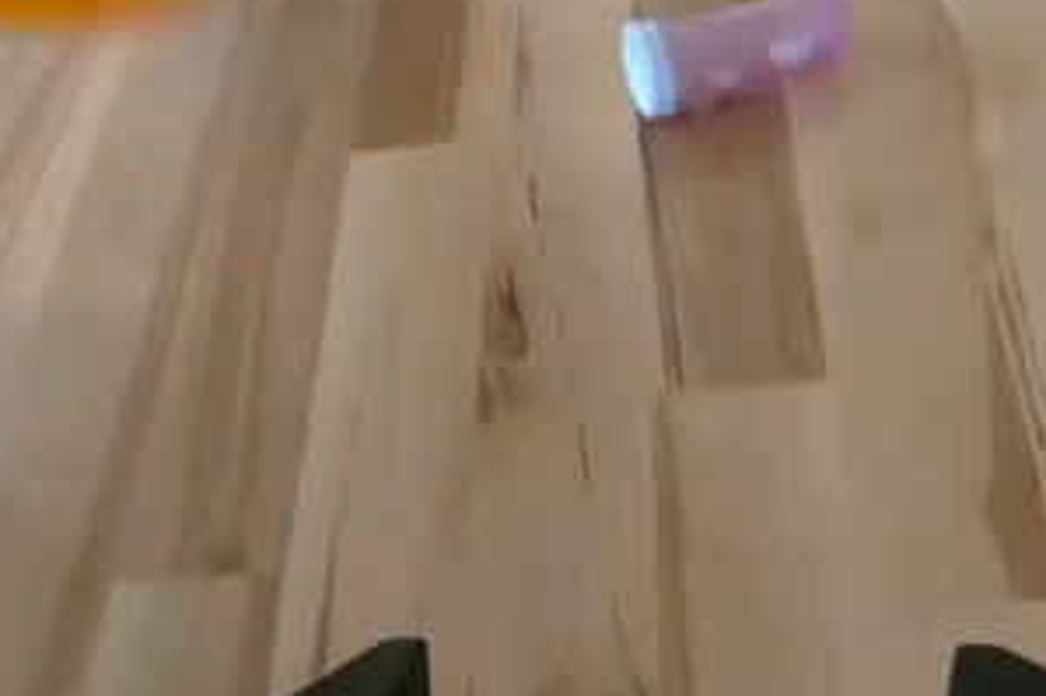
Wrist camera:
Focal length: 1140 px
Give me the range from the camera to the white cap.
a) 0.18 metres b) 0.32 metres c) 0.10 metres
b
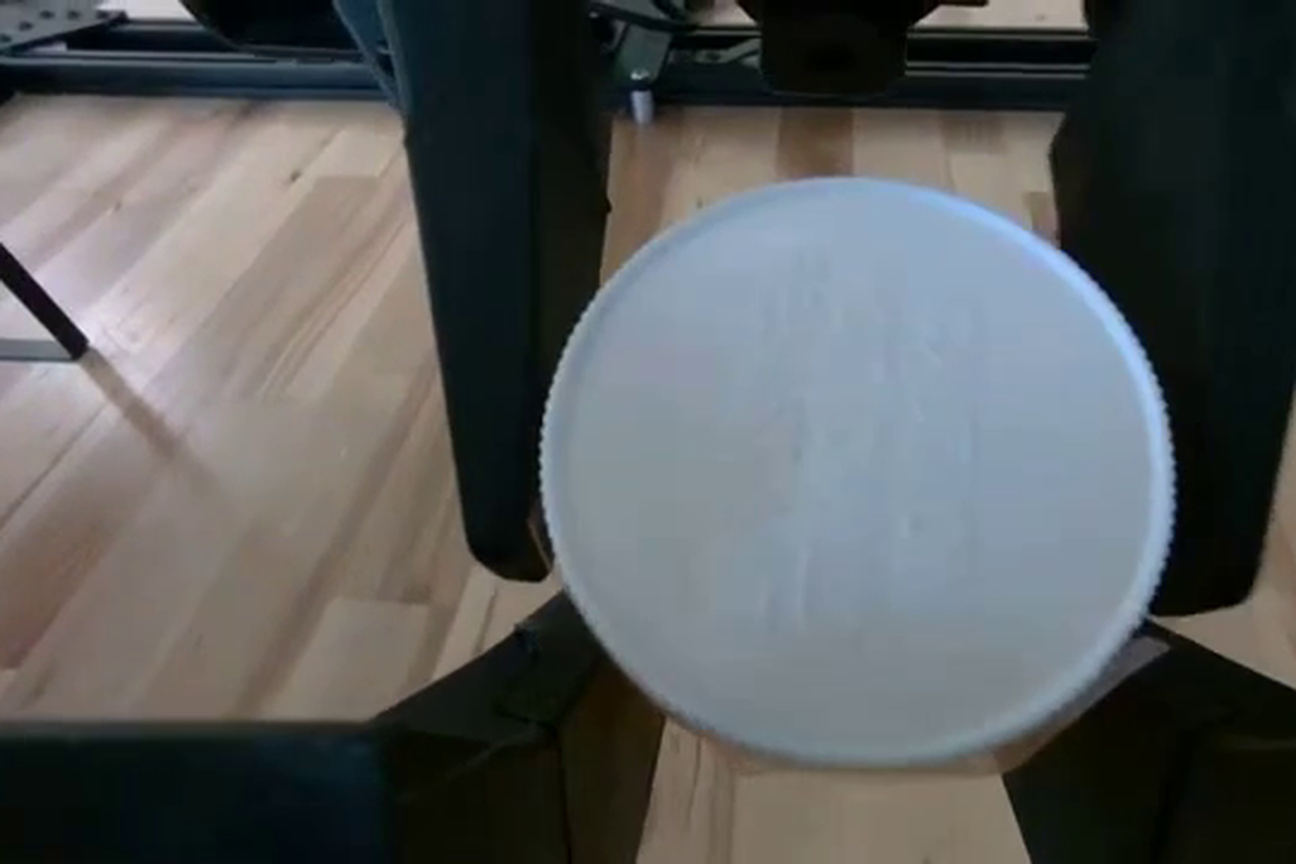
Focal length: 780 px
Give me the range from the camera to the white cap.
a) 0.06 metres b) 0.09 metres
a
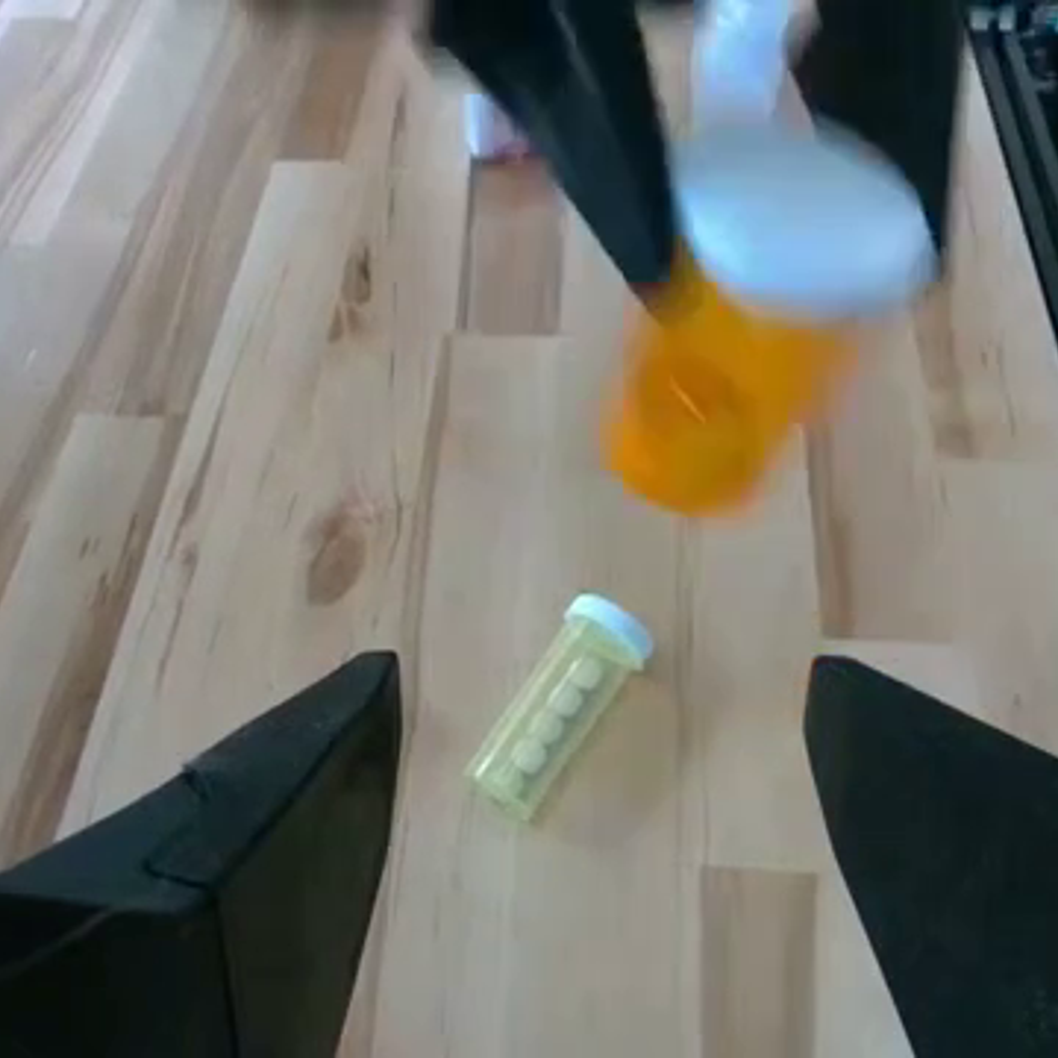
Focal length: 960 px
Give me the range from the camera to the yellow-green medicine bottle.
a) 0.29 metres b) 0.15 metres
a
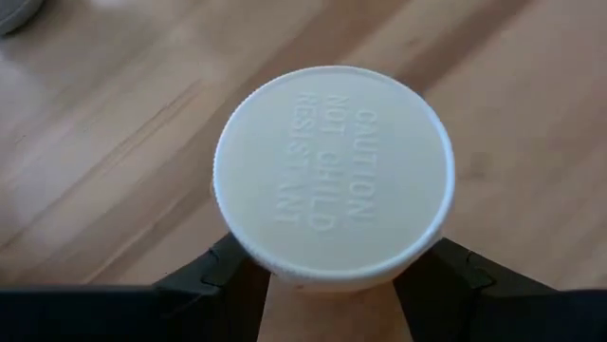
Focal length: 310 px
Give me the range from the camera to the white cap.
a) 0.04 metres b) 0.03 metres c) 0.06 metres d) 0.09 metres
c
